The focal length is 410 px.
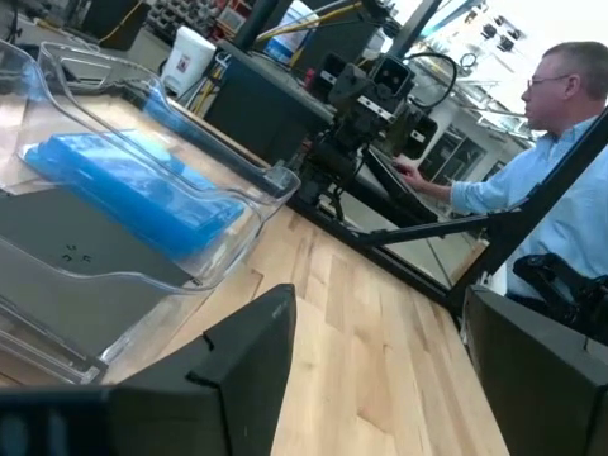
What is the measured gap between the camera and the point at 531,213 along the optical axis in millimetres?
673

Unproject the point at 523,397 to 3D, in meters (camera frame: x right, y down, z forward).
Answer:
(0.042, 0.032, 0.074)

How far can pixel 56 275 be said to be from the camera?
0.257 m

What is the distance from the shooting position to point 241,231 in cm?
40.0

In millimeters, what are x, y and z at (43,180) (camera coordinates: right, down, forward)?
(-187, -34, 316)

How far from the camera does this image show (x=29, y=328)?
0.225 m

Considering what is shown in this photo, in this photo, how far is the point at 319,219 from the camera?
0.535 metres

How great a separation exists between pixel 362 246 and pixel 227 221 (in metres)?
0.209

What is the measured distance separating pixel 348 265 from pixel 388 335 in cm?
9.9

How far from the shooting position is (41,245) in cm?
26.9

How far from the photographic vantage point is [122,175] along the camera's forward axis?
35.1 cm

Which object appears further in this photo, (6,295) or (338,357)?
(338,357)

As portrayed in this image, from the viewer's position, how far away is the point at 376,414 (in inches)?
11.89

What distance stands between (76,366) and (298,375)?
0.453 feet

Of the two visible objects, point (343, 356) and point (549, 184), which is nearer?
point (343, 356)

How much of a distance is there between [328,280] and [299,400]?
15.6 cm

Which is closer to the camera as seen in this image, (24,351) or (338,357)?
(24,351)
